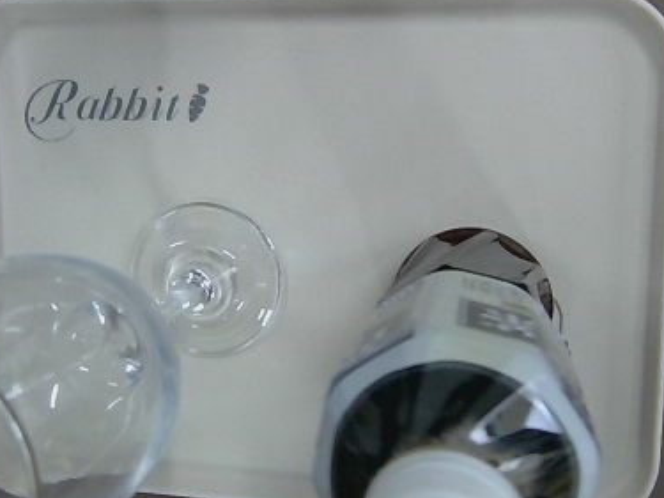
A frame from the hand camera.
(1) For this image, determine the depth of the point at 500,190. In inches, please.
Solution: 13.2 in
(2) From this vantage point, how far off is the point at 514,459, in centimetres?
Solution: 18.2 cm
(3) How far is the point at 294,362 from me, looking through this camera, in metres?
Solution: 0.366 m
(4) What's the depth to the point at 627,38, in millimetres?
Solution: 316 mm
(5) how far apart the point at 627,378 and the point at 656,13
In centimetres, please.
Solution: 14.6 cm
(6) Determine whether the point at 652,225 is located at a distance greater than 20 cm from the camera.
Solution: yep
